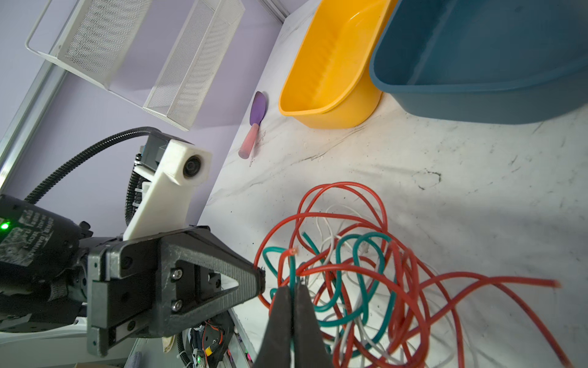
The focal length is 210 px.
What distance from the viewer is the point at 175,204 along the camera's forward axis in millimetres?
172

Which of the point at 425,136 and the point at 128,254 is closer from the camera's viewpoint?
the point at 128,254

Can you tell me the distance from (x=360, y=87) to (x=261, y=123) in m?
0.34

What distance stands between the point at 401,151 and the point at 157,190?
238mm

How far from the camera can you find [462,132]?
0.628 ft

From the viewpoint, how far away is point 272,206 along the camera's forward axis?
0.37 metres

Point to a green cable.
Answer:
[292,270]

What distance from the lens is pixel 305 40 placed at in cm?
35.7

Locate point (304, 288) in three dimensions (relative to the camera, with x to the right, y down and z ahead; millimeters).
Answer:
(6, 44, 89)

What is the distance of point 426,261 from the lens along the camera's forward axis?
6.99 inches

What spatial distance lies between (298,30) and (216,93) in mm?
290

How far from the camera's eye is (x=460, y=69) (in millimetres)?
210

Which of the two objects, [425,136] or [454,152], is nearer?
[454,152]

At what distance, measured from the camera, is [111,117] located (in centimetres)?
50.1

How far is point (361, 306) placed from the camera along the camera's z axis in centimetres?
11.8

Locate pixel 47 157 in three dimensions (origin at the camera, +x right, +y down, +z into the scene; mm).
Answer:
(-534, -41, 452)

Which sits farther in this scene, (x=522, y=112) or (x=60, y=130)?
(x=60, y=130)

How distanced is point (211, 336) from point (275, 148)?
1.094 feet
